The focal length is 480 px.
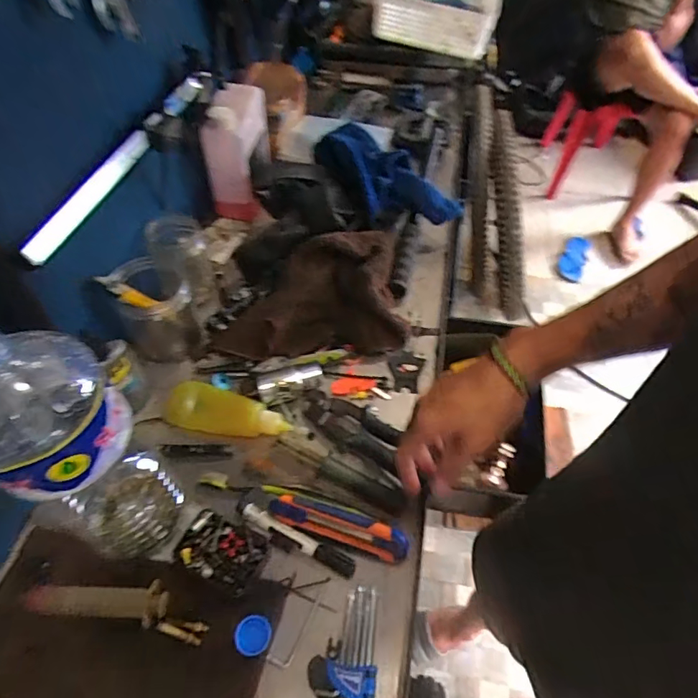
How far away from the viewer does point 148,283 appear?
69.5cm

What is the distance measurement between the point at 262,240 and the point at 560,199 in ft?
6.78

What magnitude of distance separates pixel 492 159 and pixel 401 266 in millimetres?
916

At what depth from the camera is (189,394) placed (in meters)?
0.60

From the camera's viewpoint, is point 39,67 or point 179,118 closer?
point 39,67

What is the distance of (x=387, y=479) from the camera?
54.3 cm

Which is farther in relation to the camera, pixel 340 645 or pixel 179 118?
pixel 179 118

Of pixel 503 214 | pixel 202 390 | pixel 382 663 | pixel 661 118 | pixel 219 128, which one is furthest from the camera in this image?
pixel 661 118

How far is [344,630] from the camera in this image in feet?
1.50

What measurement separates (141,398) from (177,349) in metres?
0.09

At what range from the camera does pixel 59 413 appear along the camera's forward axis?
0.31 metres

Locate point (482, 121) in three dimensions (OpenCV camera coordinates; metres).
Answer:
(0.399, -0.679, 1.436)

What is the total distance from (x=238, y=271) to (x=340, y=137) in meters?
0.29

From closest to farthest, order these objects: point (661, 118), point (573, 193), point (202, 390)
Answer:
point (202, 390) → point (661, 118) → point (573, 193)

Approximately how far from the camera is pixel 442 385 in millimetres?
427

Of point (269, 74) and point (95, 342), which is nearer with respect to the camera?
point (95, 342)

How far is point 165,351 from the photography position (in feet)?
2.17

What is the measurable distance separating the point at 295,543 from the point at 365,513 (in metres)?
0.08

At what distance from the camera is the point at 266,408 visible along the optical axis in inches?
22.92

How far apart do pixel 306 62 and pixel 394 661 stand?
3.654 ft

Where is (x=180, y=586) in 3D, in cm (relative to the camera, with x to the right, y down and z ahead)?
(-16.5, 23.3, 47.3)

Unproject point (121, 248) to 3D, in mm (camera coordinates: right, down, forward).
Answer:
(-274, -121, 581)

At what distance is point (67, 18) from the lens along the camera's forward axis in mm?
438
